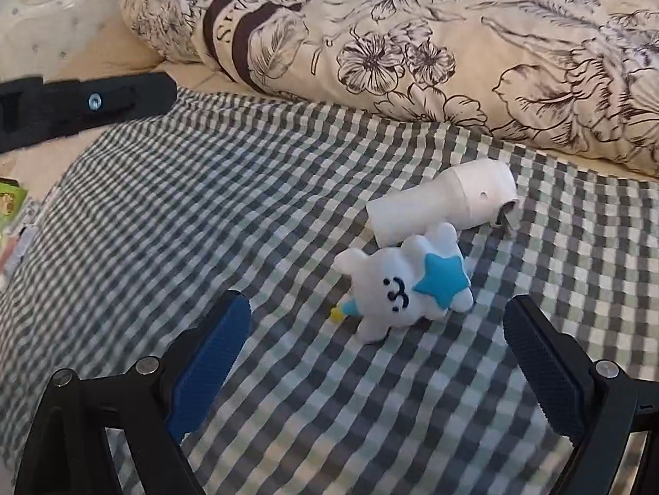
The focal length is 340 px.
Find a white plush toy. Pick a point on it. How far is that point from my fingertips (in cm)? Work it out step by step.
Where the fingertips would meet: pixel (380, 295), depth ~ 12.9 cm
White plush toy: pixel (410, 282), depth ~ 16.9 cm
Ahead = object depth - fingertip depth = 16.9 - 12.9 = 4.0 cm
Right of the fingertips ~ 1.5 cm
Down from the fingertips ~ 0.4 cm
Total distance = sqrt(ahead**2 + right**2 + down**2) = sqrt(4.0**2 + 1.5**2 + 0.4**2) = 4.3 cm
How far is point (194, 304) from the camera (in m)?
0.214
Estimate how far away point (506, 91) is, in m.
0.254
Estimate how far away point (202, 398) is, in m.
0.071
